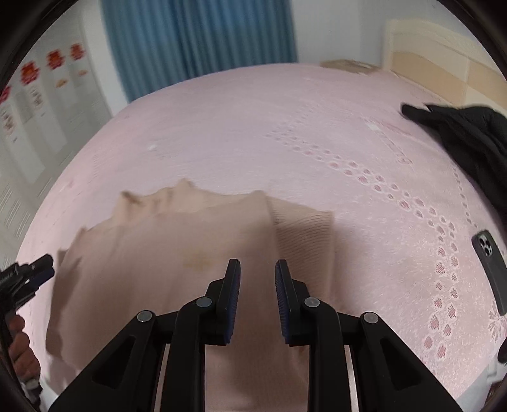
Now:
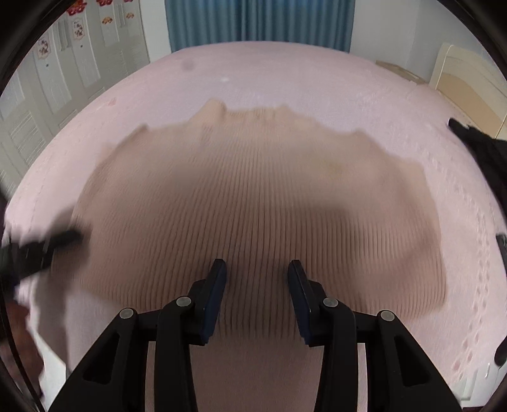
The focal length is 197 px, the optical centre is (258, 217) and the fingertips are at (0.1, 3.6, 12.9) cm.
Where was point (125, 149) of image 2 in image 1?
[73, 253]
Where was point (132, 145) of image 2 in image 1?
[77, 248]
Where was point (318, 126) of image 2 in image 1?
[213, 197]
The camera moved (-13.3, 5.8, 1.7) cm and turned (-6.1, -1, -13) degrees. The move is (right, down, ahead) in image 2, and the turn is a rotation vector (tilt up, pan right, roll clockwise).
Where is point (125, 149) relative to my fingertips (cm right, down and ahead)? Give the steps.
Match in image 1: (73, 253)
Lens distortion: too large to triangulate
Depth ≈ 19.3 cm
Right of the camera ≈ -16.5 cm
Down from the camera ≈ -8.4 cm
Offset = (right, down, depth) − fingertips = (-16.5, -8.4, 19.3) − (0.1, 3.6, 12.9) = (-16.6, -12.0, 6.4) cm
Is that point where the fingertips would close? no
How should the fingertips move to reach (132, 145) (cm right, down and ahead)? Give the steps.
Match in image 1: (77, 248)
Lens distortion: too large to triangulate
Depth ≈ 19.6 cm
Right of the camera ≈ -15.5 cm
Down from the camera ≈ -8.8 cm
Offset = (right, down, depth) − fingertips = (-15.5, -8.8, 19.6) − (0.1, 3.6, 12.9) = (-15.6, -12.4, 6.7) cm
Is that point where the fingertips would close? no
